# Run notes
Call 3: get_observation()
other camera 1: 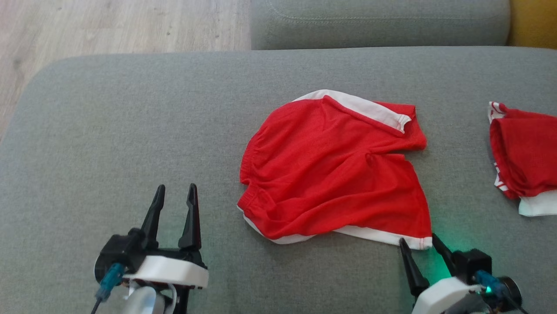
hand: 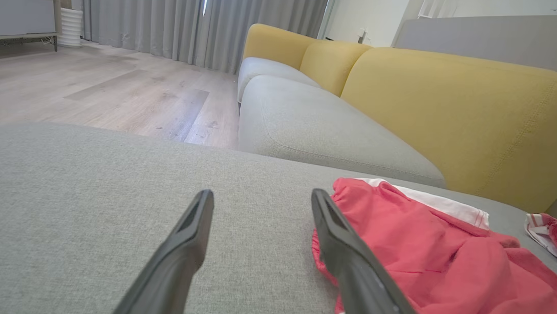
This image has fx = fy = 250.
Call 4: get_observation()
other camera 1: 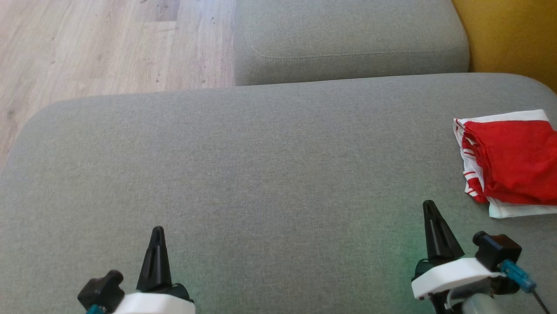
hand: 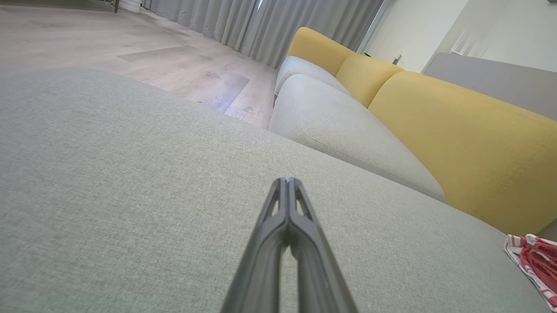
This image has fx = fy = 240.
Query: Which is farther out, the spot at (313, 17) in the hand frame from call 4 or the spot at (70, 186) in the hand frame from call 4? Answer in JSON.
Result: {"answer": "spot at (313, 17) in the hand frame from call 4"}
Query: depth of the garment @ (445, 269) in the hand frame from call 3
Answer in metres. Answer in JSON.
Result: {"answer_m": 0.22}
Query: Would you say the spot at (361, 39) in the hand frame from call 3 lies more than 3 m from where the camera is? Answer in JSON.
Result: {"answer": false}
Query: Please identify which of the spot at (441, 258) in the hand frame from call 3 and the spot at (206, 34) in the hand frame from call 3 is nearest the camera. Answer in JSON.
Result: {"answer": "spot at (441, 258) in the hand frame from call 3"}
